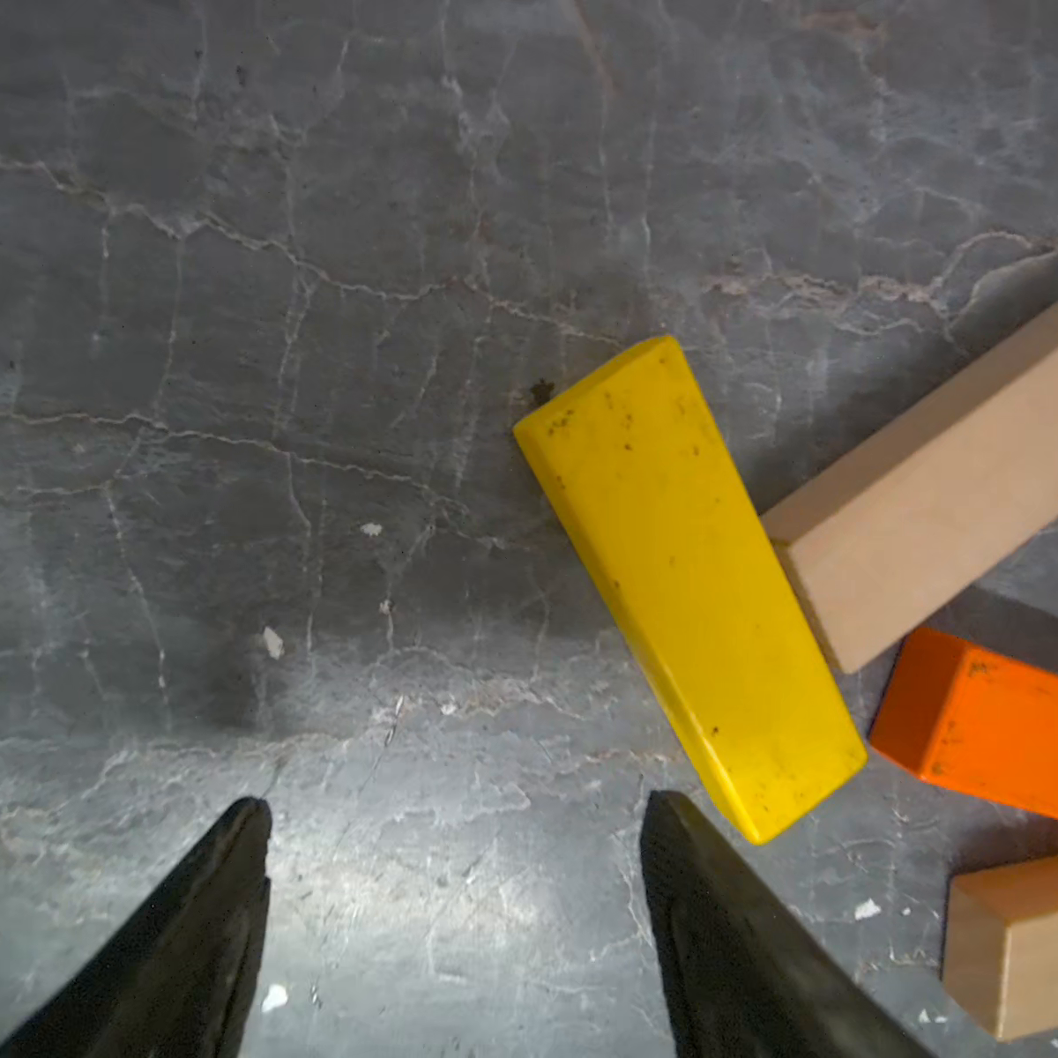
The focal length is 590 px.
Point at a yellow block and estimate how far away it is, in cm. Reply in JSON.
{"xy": [622, 446], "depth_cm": 10.0}
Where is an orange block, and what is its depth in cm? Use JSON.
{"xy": [1004, 733], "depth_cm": 12.5}
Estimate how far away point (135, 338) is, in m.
0.098
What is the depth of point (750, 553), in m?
0.107
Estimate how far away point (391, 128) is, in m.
0.101
